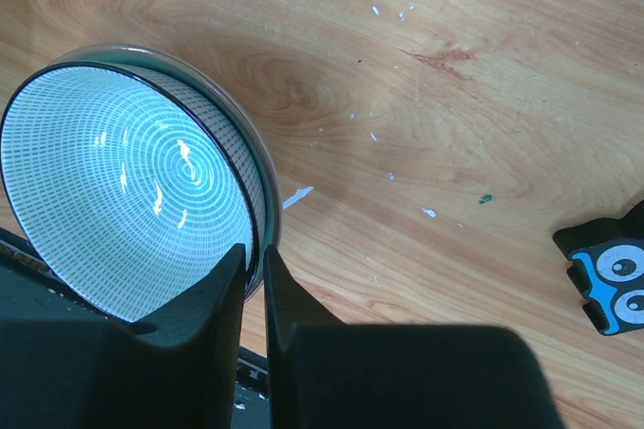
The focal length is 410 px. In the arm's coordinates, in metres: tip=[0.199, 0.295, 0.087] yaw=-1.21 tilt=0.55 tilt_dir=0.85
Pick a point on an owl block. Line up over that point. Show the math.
Owl block: pixel (619, 251)
Where the gripper would land: (297, 187)
Error right in the image: about 0.138 m
Error up in the image: about -0.007 m
Image right, in the arm's axes = (cos(yaw), sin(yaw)) = (cos(-1.21), sin(-1.21)) = (0.353, -0.936)
Image up, in the arm's axes = (-sin(yaw), cos(yaw)) = (0.936, 0.353)
Move = error right * image right + error up * image up = 0.138 * (0.353, -0.936) + (-0.007) * (0.936, 0.353) = (0.042, -0.132) m
Goal = tip + move = (0.199, 0.295) + (0.042, -0.132) = (0.241, 0.163) m
Length of the move = sqrt(0.042^2 + (-0.132)^2) = 0.139 m
Lined up already (within 0.02 m)? 0.139 >= 0.02, so no
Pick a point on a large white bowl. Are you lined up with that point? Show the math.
Large white bowl: pixel (133, 184)
Where the gripper would land: (297, 187)
Error right in the image: about -0.072 m
Error up in the image: about 0.008 m
Image right, in the arm's axes = (cos(yaw), sin(yaw)) = (cos(-1.21), sin(-1.21)) = (0.353, -0.936)
Image up, in the arm's axes = (-sin(yaw), cos(yaw)) = (0.936, 0.353)
Move = error right * image right + error up * image up = -0.072 * (0.353, -0.936) + 0.008 * (0.936, 0.353) = (-0.018, 0.070) m
Goal = tip + move = (0.199, 0.295) + (-0.018, 0.070) = (0.181, 0.365) m
Length of the move = sqrt((-0.018)^2 + 0.070^2) = 0.072 m
Lined up (within 0.02 m)? 0.072 >= 0.02, so no
